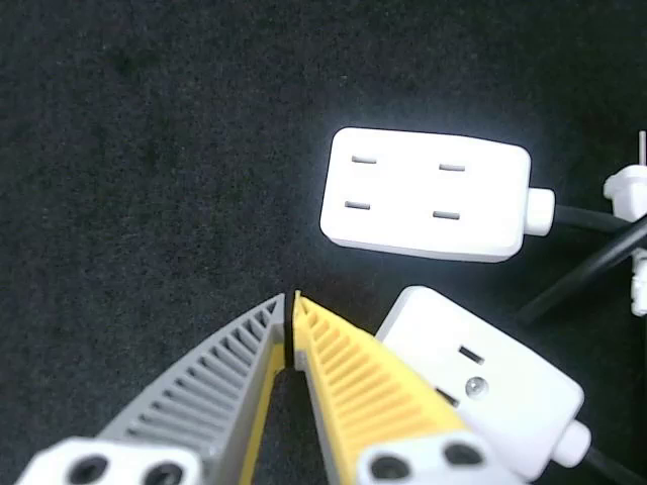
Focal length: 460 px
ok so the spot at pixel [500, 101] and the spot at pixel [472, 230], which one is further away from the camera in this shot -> spot at pixel [500, 101]
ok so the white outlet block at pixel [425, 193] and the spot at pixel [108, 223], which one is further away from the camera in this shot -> spot at pixel [108, 223]
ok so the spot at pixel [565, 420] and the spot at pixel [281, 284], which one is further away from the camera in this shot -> spot at pixel [281, 284]
